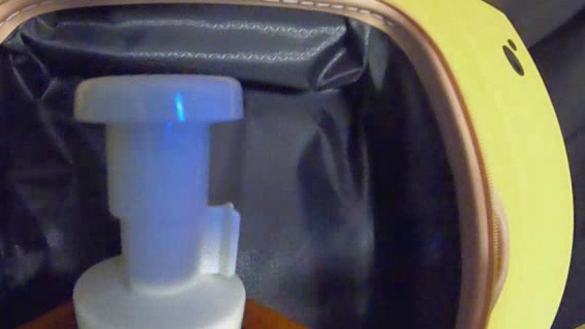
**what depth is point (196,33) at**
144mm

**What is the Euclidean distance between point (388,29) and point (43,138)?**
200mm

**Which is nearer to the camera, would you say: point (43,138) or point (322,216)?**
point (43,138)

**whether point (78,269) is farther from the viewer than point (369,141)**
no

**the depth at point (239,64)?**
163mm

